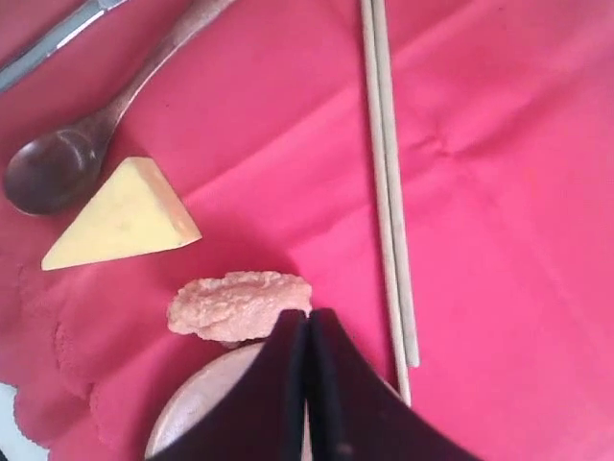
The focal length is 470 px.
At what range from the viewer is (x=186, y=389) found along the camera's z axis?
0.240 metres

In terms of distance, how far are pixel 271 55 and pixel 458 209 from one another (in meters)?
0.130

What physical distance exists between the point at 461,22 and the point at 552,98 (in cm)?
6.2

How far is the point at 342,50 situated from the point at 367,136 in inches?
1.89

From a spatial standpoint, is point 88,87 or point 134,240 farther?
point 88,87

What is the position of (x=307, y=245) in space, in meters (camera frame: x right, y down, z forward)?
(0.001, 0.019, 0.255)

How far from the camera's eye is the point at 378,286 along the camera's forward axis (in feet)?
0.836

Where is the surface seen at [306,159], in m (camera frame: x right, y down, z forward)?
(0.001, -0.028, 0.255)

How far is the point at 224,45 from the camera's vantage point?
10.10 inches

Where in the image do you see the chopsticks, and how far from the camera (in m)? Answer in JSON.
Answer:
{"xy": [389, 192], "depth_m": 0.252}

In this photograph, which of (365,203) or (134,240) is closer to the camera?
(134,240)

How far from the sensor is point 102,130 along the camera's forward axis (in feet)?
0.820

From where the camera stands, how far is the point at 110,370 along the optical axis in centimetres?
25.3

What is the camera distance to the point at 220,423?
0.069 metres

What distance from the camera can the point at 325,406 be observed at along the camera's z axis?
0.077 metres

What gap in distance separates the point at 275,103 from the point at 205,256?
91mm

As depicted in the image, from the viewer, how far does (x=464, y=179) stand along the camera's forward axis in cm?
25.3
